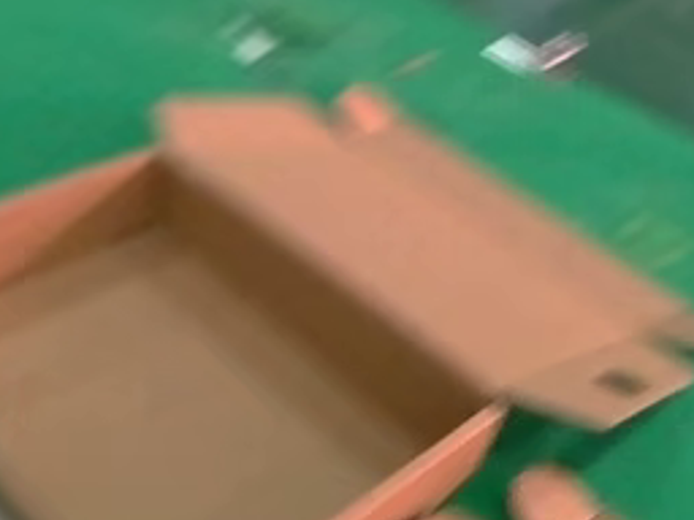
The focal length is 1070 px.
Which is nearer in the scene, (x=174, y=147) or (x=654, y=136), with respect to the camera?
(x=174, y=147)

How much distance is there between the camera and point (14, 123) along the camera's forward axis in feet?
2.182

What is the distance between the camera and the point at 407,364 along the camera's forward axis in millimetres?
511

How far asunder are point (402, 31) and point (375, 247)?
13.92 inches

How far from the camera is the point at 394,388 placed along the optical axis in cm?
52.1

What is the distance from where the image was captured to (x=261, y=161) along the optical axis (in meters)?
0.622

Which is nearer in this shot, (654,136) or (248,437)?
(248,437)

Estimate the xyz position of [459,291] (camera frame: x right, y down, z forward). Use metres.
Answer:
(0.060, 0.016, 0.568)

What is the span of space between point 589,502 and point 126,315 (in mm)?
249

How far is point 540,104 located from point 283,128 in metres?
0.241

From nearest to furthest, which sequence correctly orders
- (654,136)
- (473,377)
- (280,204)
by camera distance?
1. (473,377)
2. (280,204)
3. (654,136)

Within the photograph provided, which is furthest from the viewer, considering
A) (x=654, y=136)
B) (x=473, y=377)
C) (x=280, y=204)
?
(x=654, y=136)

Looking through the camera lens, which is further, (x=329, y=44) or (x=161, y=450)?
(x=329, y=44)

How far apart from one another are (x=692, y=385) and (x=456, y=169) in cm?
21.9

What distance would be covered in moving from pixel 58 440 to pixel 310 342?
13.7 cm

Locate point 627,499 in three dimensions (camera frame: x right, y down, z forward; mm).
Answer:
(136, 116, 515)

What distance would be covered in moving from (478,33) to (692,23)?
2276mm

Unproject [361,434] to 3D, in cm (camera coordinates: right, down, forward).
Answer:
(0.8, 8.4, 52.0)

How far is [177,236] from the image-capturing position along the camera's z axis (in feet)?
1.975

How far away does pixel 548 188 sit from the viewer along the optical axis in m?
0.725

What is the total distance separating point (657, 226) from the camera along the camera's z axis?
71.2 centimetres

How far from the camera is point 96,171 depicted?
56.3 centimetres

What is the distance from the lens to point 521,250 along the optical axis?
0.657 meters
